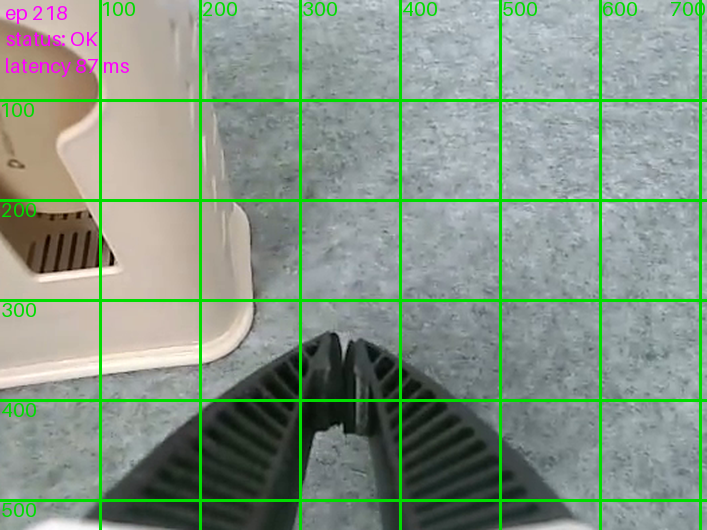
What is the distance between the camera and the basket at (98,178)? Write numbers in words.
thirteen centimetres
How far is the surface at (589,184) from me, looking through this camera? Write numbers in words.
twenty-three centimetres
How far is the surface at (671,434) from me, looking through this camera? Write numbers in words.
eighteen centimetres
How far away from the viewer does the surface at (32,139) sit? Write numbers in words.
twelve centimetres
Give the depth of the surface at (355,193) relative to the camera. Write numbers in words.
twenty-three centimetres
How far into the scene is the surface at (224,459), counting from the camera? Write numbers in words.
nine centimetres
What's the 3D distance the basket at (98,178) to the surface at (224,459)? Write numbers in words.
seven centimetres
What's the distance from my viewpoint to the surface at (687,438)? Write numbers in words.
eighteen centimetres
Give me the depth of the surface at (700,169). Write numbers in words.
twenty-three centimetres
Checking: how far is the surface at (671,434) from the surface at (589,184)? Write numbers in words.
nine centimetres
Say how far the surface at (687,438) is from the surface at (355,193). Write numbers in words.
fourteen centimetres
